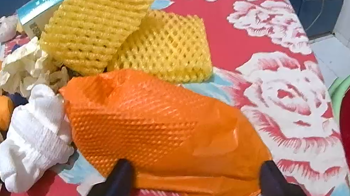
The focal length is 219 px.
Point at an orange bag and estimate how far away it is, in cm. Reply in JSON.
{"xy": [162, 129], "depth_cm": 10.2}
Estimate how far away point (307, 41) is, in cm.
20.2
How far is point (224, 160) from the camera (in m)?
0.106
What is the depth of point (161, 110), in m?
0.106
